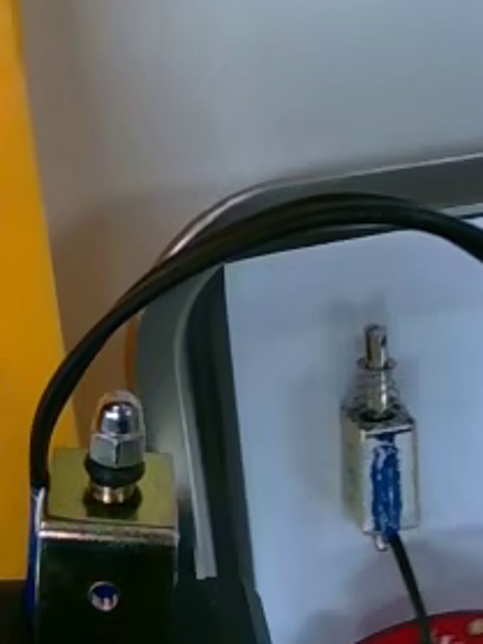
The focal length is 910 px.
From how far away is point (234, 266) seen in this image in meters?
0.224

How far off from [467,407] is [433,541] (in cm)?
4.0

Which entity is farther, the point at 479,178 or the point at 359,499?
the point at 359,499

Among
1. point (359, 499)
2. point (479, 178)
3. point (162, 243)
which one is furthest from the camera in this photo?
point (359, 499)

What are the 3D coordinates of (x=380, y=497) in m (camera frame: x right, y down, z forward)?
(0.033, 0.043, 0.242)

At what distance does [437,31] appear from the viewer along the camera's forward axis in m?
0.218

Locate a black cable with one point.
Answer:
(259, 227)

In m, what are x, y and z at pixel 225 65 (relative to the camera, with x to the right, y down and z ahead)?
(-0.003, -0.060, 0.209)

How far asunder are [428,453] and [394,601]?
0.148ft

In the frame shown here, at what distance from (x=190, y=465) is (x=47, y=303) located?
0.253 feet

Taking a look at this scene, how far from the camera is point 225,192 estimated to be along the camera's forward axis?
22.0cm

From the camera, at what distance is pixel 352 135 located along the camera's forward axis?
0.223 m

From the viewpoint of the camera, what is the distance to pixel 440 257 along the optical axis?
0.237 metres

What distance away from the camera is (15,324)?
0.492ft

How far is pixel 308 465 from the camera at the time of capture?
24.9cm

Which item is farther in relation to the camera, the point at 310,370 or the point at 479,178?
the point at 310,370

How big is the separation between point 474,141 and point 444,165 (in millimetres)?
38

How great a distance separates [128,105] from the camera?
8.13 inches
